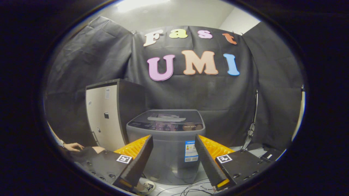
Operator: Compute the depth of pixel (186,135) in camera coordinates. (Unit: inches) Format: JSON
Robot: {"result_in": 12.8}
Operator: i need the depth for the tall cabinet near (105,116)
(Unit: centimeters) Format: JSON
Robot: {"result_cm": 34.7}
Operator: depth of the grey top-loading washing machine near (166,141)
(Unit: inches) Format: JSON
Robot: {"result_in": 12.9}
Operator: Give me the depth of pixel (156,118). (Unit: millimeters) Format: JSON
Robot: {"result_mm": 465}
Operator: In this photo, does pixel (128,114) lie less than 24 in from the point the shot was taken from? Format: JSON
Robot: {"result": true}
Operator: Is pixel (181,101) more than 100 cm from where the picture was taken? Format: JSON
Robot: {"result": false}
